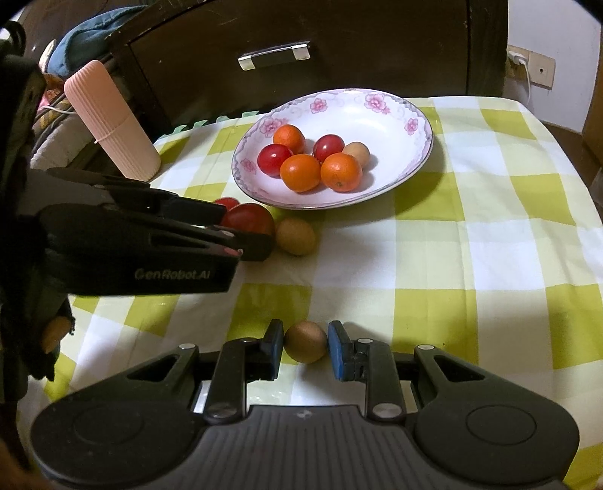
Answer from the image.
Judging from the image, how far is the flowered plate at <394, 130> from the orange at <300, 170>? Approximately 4.3 inches.
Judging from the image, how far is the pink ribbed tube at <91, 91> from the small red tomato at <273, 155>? Approximately 9.1 inches.
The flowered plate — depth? The depth is 9.3 inches.
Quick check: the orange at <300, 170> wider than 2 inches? no
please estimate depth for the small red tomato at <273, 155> Close to 9.0 inches.
